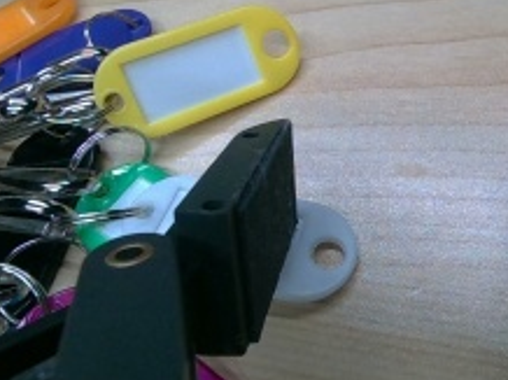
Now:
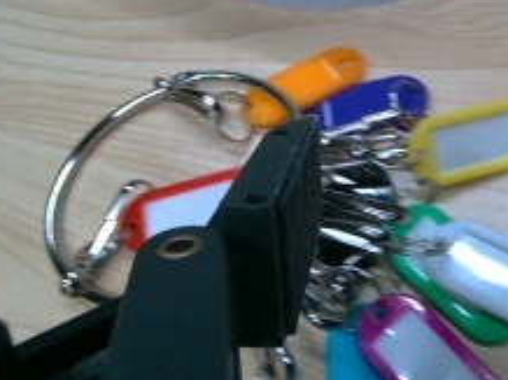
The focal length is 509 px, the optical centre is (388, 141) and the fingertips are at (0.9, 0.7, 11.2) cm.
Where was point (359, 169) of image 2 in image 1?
[41, 132]
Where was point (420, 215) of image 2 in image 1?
[134, 178]
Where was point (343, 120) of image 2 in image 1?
[31, 74]
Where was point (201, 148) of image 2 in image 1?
out of view
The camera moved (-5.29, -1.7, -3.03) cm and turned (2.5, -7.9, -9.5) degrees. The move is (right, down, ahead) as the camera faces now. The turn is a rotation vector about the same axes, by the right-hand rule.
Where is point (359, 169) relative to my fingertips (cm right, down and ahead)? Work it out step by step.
In image 1: (41, 132)
Lens distortion: small
Without the rotation = (41, 132) rotated by (-2.5, 7.9, 9.5) degrees = (140, 107)
Disparity in x = 140 − 359 = -219 px
Pixels from centre = 140 − 388 = -248 px
Depth = (focal length × move right − pixels from centre × move ahead) ÷ disparity = (509 × (-5.29) − (-248) × (-3.03)) ÷ (-219) = (-2692.61 − 751.44) ÷ (-219) = -3444.05 ÷ (-219) = 15.7 cm
Right of the camera = (x − centre x) × depth ÷ focal length = (359 − 388) × 15.7 ÷ 509 = -0.9 cm
Down from the camera = (y − centre y) × depth ÷ focal length = (169 − 141) × 15.7 ÷ 509 = 0.9 cm
Offset = (right, down, depth) − fingertips = (-0.9, 0.9, 15.7) − (0.9, 0.7, 11.2) = (-1.8, 0.2, 4.5) cm
Between the fingers? no
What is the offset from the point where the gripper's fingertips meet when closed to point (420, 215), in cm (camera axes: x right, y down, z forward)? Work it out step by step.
In image 1: (134, 178)
Lens distortion: small
Without the rotation = (134, 178) rotated by (-2.5, 7.9, 9.5) degrees = (212, 163)
Disparity in x = 212 − 420 = -208 px
Pixels from centre = 212 − 388 = -176 px
Depth = (focal length × move right − pixels from centre × move ahead) ÷ disparity = (509 × (-5.29) − (-176) × (-3.03)) ÷ (-208) = (-2692.61 − 533.28) ÷ (-208) = -3225.89 ÷ (-208) = 15.5 cm
Right of the camera = (x − centre x) × depth ÷ focal length = (420 − 388) × 15.5 ÷ 509 = 1.0 cm
Down from the camera = (y − centre y) × depth ÷ focal length = (215 − 141) × 15.5 ÷ 509 = 2.3 cm
Offset = (right, down, depth) − fingertips = (1.0, 2.3, 15.5) − (0.9, 0.7, 11.2) = (0.1, 1.6, 4.3) cm
Between the fingers? no
